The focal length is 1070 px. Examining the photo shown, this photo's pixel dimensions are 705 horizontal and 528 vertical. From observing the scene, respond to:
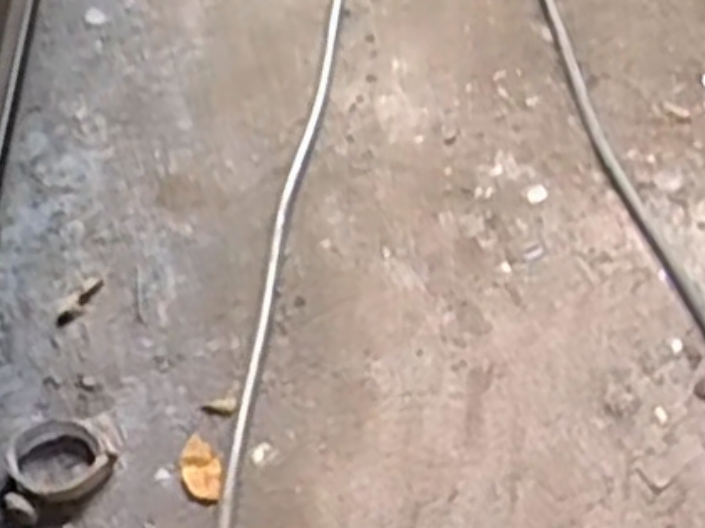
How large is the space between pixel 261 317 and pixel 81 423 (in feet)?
0.625

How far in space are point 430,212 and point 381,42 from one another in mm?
271

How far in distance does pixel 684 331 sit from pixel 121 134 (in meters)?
0.658

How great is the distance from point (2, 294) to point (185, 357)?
8.38 inches

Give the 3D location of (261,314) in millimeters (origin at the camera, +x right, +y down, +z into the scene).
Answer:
(-89, 49, 1053)

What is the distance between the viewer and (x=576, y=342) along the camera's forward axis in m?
1.009

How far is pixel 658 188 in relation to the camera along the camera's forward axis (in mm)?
1125

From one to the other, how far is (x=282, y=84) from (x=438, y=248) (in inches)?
12.20

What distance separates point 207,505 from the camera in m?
0.945

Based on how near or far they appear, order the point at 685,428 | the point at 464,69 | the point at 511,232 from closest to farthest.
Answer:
the point at 685,428 → the point at 511,232 → the point at 464,69

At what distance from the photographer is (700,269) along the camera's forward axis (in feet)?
3.425

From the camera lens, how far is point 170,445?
988mm

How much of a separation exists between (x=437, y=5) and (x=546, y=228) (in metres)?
0.386

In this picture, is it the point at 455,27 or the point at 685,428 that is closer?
the point at 685,428

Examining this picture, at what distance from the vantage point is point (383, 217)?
3.687 feet

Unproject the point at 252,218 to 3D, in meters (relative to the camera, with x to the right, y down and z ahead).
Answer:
(-0.104, -0.048, 1.129)

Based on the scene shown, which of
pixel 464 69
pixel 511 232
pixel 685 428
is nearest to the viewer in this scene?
pixel 685 428

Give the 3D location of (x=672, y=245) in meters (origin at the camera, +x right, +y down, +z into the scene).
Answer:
(0.326, -0.019, 1.067)

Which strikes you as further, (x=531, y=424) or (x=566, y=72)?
(x=566, y=72)

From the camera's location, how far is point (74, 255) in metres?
1.135

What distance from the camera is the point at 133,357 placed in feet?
3.465

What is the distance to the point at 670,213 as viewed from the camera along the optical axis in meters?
1.096

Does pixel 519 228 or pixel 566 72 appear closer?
pixel 519 228
